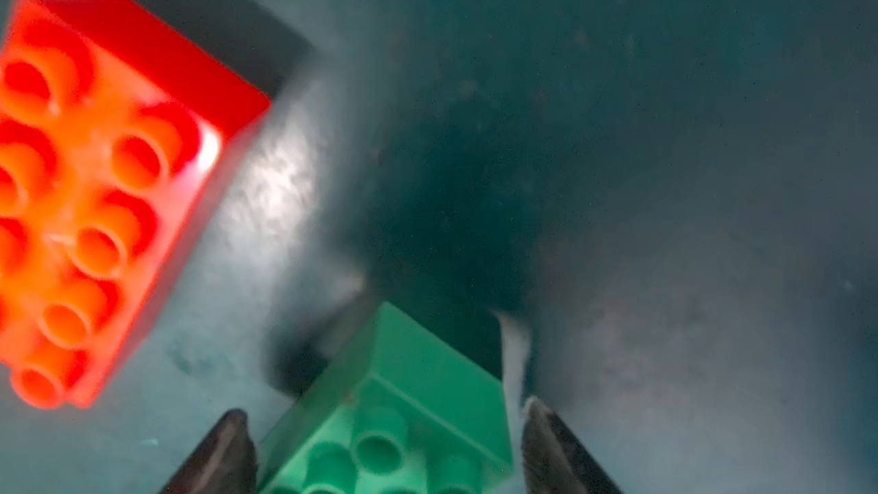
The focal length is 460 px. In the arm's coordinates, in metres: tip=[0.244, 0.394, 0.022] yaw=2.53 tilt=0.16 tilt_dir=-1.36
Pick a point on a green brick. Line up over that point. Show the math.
Green brick: pixel (387, 455)
Spot straight below the gripper: (374, 440)
Gap right in the picture ≈ 0.004 m
Gap up in the picture ≈ 0.012 m (measured in the arm's xy plane; from this camera angle, the point appears below the landing spot)
Picture right, in the arm's axes = (cos(yaw), sin(yaw)) = (cos(2.53), sin(2.53)) = (-0.819, 0.574)
Picture up, in the arm's axes = (-sin(yaw), cos(yaw)) = (-0.574, -0.819)
Move = gap right × picture right + gap up × picture up = 0.004 × (-0.819, 0.574) + 0.012 × (-0.574, -0.819) = (-0.010, -0.008) m
Target = tip + move = (0.244, 0.394) + (-0.010, -0.008) = (0.234, 0.386) m
Distance to move = √((-0.010)² + (-0.008)²) = 0.013 m
Lined up before moving (within 0.02 m)? 0.013 < 0.02, so yes
